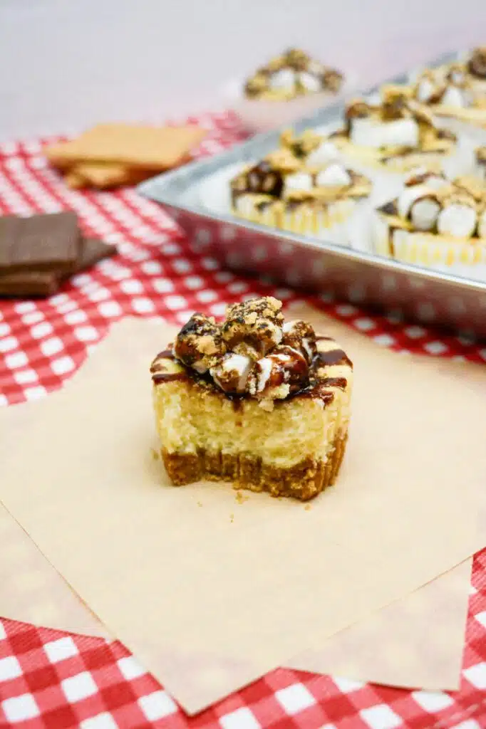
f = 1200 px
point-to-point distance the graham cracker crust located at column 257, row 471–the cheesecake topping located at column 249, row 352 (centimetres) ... 4.1
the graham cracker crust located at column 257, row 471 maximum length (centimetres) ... 5.4
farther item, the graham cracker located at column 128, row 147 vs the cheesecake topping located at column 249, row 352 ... graham cracker
